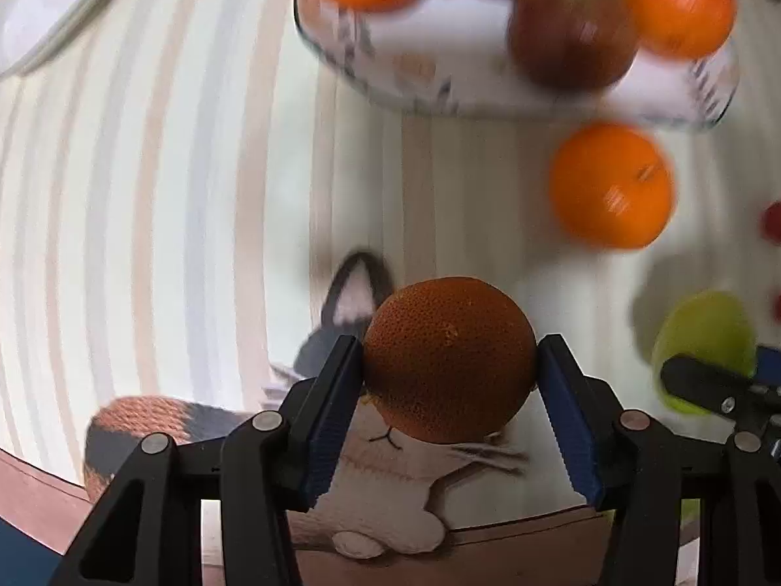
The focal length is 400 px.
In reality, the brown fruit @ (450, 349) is 5 centimeters wide.
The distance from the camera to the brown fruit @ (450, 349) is 10 centimeters.
